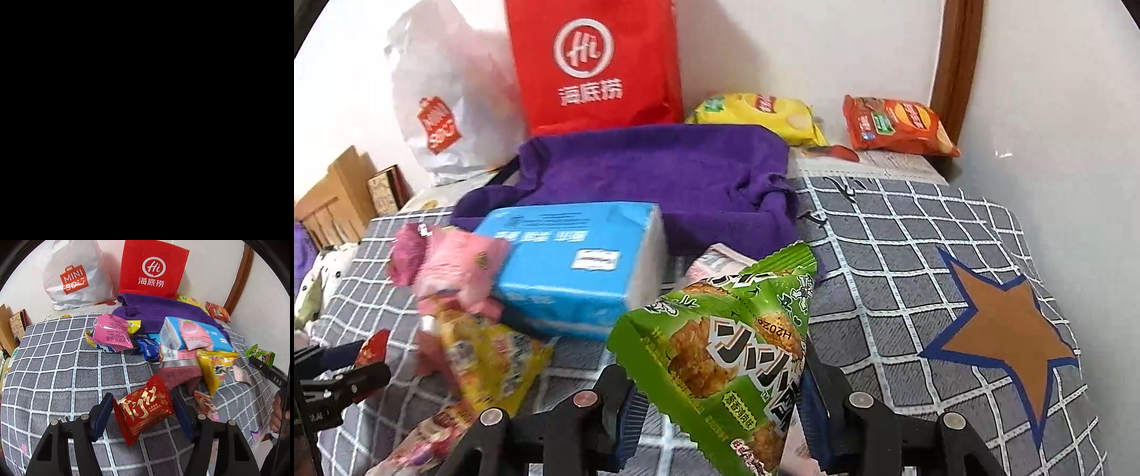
Need to know the nearer one: the red paper bag seen at column 152, row 271 or the grey checked bedcover seen at column 54, row 367. grey checked bedcover
Measured from the camera, is pixel column 186, row 387 farther than the yellow packet seen at column 216, row 367? Write 1 for yes and 0 for no. 1
Quick one: the blue packet seen at column 148, row 349 nearer the lens than the pale pink packet seen at column 194, row 334? Write 1 for yes and 0 for no. 0
Report the depth value at pixel column 183, row 377. Measure in metres. Digits only. 0.145
Which is nearer to the camera, would you say: pixel column 201, row 291 or pixel column 182, row 398? pixel column 182, row 398
How far away does pixel column 96, row 301 sit from the point where this was shot (metres)? Digits only. 0.325
Distance of pixel column 94, row 318 from the lens (metres)? Digits only. 0.248
